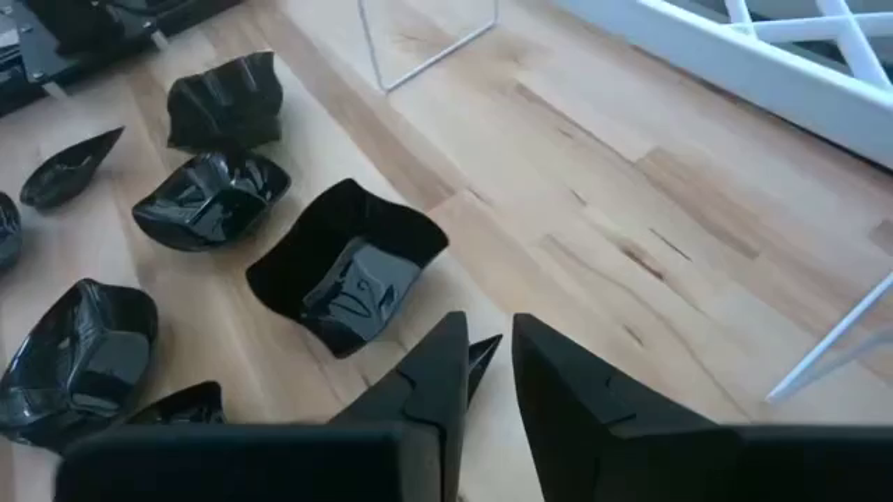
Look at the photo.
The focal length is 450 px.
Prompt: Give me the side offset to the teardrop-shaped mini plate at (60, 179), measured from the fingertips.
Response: left by 0.302 m

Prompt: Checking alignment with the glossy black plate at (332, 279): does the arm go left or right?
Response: left

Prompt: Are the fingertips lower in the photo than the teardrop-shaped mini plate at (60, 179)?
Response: yes

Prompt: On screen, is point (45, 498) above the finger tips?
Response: no

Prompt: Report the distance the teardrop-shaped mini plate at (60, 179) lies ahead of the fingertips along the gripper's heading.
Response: around 0.239 m

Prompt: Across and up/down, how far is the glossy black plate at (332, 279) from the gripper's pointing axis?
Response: left by 0.076 m, down by 0.048 m

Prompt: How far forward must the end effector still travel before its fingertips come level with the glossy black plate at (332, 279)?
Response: around 0.140 m

